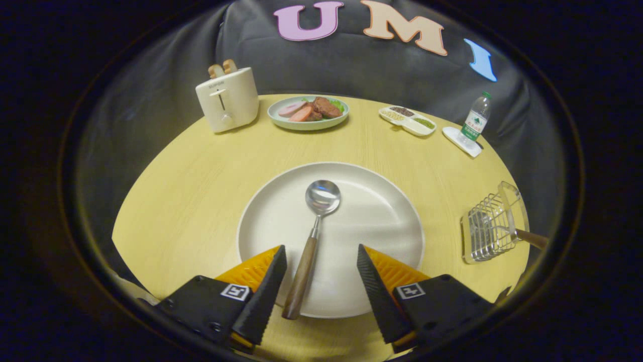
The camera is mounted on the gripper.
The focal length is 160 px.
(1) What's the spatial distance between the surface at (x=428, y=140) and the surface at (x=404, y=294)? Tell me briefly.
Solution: Straight line: 16.7 in.
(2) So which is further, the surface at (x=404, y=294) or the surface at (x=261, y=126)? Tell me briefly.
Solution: I think the surface at (x=261, y=126).
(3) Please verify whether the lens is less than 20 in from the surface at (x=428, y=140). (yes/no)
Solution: Yes
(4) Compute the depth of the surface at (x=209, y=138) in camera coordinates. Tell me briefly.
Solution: Depth: 13.8 in.
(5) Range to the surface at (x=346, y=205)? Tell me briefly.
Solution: Close to 8.6 in.
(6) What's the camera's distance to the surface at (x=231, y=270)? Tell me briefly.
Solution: Close to 3.6 in.
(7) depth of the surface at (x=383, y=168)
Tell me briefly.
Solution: I'd estimate 10.9 in.
